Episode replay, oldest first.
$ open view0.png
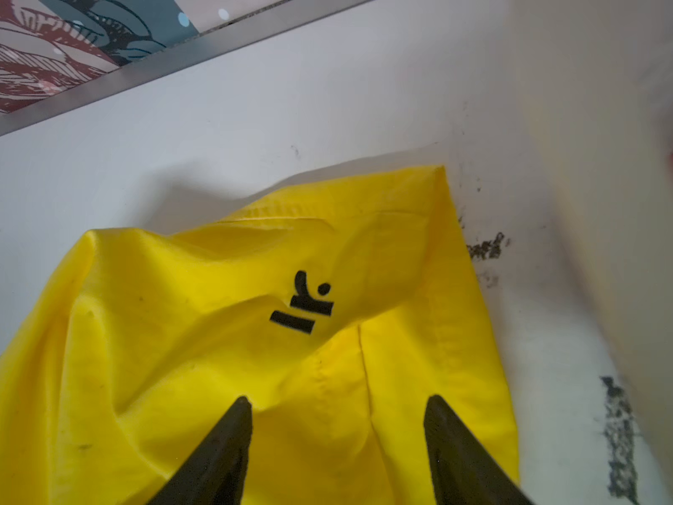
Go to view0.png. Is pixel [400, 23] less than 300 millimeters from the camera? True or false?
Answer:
true
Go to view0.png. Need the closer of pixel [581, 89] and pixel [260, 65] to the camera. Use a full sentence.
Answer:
Looking at pixel [581, 89] and pixel [260, 65], the camera sits closer to pixel [581, 89].
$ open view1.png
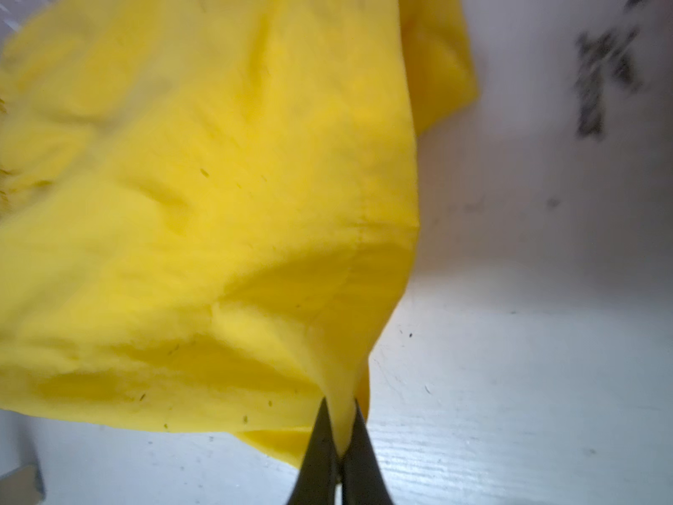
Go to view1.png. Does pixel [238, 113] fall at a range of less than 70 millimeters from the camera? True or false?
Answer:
false
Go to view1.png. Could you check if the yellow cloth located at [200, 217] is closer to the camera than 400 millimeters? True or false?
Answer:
true
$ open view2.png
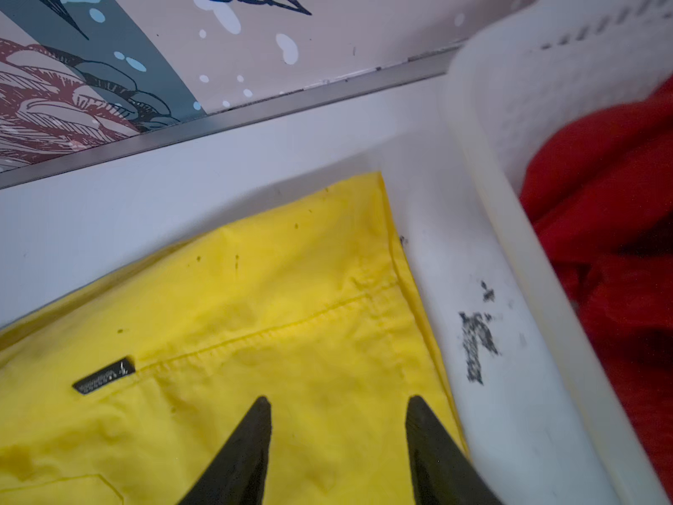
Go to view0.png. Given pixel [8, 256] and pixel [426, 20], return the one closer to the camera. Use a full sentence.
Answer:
When pixel [8, 256] and pixel [426, 20] are compared by distance to the camera, the closer is pixel [426, 20].
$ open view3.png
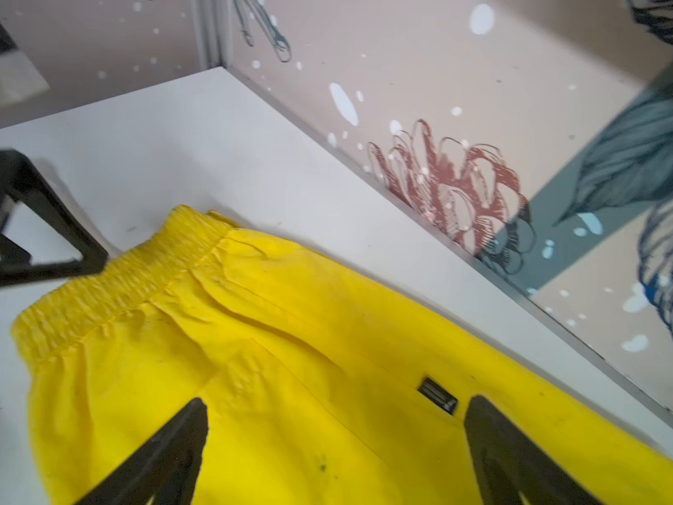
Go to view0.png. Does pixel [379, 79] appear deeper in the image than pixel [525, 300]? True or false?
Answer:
true
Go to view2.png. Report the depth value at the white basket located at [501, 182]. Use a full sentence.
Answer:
The depth at the white basket located at [501, 182] is 123 millimeters.
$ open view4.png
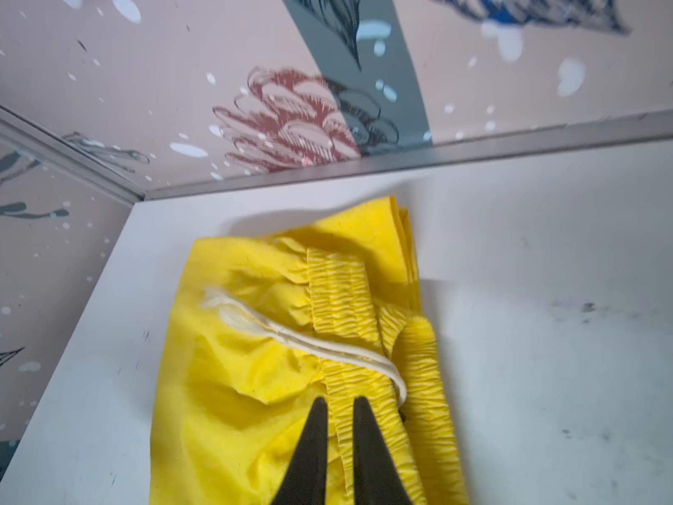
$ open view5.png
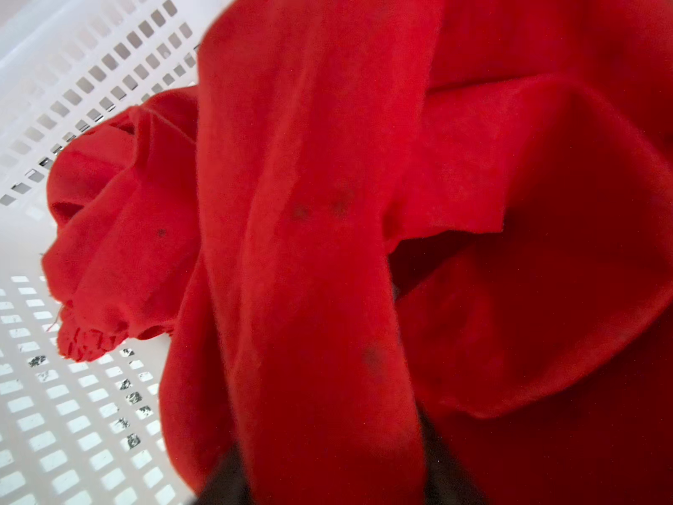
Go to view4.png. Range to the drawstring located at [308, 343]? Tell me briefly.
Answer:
The drawstring located at [308, 343] sits 205 millimeters from the camera.
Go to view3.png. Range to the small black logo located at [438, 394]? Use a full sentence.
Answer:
The photo places the small black logo located at [438, 394] at a depth of 263 millimeters.
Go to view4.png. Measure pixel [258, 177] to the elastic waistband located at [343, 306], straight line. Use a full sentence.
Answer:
Measured in 3D, the distance from pixel [258, 177] to the elastic waistband located at [343, 306] is 297 millimeters.
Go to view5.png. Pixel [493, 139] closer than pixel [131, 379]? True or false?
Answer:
true
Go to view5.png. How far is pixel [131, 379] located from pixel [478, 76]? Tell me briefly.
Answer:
As the crow flies, pixel [131, 379] to pixel [478, 76] is 263 millimeters.
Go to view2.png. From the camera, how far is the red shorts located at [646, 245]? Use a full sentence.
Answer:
The depth of the red shorts located at [646, 245] is 134 millimeters.
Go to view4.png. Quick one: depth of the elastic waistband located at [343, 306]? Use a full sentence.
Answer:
The elastic waistband located at [343, 306] lies at roughly 213 millimeters from the camera.
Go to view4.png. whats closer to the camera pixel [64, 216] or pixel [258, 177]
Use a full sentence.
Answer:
Between pixel [64, 216] and pixel [258, 177], the lens is nearest to pixel [258, 177].
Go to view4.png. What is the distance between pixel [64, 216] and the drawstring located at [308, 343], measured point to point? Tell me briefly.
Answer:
Straight-line distance, pixel [64, 216] to the drawstring located at [308, 343]: 618 millimeters.
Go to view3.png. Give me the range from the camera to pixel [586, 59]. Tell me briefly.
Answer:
The distance from the camera to pixel [586, 59] is 248 millimeters.
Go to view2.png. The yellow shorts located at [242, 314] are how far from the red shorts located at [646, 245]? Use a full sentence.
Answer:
As the crow flies, the red shorts located at [646, 245] to the yellow shorts located at [242, 314] is 244 millimeters.
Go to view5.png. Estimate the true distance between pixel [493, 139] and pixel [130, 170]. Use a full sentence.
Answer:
A straight line from pixel [493, 139] to pixel [130, 170] would be 132 millimeters long.
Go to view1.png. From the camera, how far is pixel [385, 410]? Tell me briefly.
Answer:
Measured from the camera, pixel [385, 410] is 165 millimeters away.
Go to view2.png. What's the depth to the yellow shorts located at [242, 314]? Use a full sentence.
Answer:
The distance from the camera to the yellow shorts located at [242, 314] is 223 millimeters.
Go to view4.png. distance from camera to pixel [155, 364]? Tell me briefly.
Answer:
Pixel [155, 364] has a depth from the camera of 368 millimeters.
